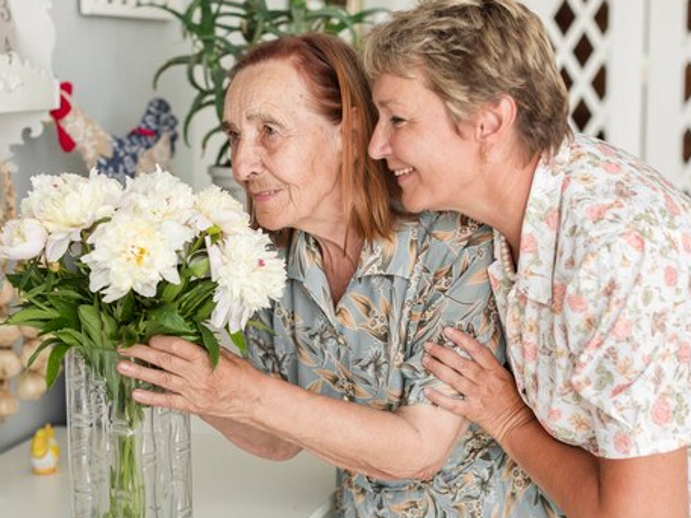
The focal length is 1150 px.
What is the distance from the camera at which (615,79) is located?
3677 millimetres

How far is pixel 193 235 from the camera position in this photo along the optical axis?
130 cm

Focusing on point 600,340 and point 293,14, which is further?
point 293,14

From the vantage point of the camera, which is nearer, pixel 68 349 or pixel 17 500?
pixel 68 349

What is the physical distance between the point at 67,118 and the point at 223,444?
636 millimetres

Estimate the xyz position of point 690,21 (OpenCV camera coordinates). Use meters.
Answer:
(1.25, -0.86, 4.21)

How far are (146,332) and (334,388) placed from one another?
0.44m

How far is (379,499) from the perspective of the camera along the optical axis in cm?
169

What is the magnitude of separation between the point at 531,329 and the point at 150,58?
1.33m

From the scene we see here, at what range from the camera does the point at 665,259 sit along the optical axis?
4.43 feet

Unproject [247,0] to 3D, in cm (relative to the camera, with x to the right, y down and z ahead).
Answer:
(-20, -53, 234)

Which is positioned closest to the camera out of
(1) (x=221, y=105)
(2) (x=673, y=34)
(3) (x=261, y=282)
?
(3) (x=261, y=282)

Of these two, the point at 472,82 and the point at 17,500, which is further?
the point at 17,500

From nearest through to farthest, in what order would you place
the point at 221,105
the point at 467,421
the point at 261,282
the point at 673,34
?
the point at 261,282, the point at 467,421, the point at 221,105, the point at 673,34

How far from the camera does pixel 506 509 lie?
1.66m

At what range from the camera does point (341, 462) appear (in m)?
1.55

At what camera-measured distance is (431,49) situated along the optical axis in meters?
1.44

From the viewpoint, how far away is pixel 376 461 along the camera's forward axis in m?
1.51

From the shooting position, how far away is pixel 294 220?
5.25 feet

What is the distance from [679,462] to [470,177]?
0.43 metres

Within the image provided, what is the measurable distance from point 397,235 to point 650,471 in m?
0.48

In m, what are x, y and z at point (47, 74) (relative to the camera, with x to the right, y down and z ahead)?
(-0.47, -0.29, 1.81)

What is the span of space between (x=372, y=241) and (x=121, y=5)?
0.98 m
